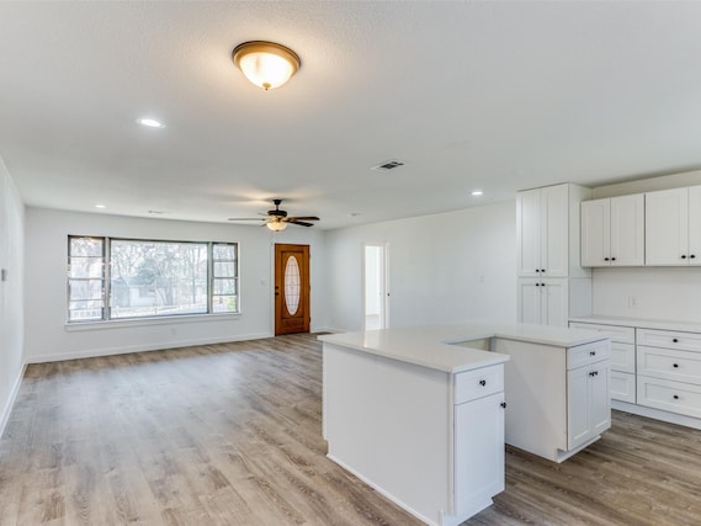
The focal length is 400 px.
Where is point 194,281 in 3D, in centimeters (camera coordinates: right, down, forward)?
(-310, 37, 778)

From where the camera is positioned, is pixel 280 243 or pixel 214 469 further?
pixel 280 243

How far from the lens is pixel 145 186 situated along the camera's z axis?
4.54 m

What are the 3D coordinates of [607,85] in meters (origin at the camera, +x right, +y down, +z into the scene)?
(1.40, -0.97, 2.17)

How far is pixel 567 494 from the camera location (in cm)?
249

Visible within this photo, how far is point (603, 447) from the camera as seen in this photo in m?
3.17

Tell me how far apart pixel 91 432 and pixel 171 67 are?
325cm

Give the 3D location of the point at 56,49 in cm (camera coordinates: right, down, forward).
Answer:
(-134, -97, 179)

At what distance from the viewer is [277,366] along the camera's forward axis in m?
5.87

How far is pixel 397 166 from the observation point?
12.5 ft

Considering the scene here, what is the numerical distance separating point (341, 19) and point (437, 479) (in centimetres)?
229

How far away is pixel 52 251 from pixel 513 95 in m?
7.05

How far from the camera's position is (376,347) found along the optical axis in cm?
252

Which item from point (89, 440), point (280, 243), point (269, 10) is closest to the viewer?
point (269, 10)

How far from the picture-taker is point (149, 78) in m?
2.05

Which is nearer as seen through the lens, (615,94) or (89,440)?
(615,94)

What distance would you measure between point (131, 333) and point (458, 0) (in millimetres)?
7337

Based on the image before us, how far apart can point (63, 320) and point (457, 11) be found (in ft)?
23.9

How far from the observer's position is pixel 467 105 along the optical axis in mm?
2412

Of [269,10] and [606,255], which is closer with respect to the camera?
[269,10]

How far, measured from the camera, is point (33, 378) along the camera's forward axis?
524 centimetres

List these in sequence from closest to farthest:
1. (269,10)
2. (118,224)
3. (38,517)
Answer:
(269,10) → (38,517) → (118,224)

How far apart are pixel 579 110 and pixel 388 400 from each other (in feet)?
7.14
